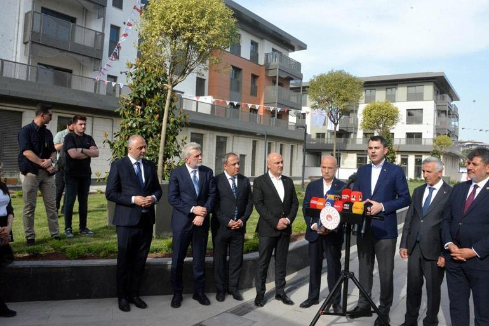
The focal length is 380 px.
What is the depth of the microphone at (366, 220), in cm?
358.0
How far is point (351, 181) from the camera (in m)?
3.46
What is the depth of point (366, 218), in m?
3.54
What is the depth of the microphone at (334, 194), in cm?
355.0
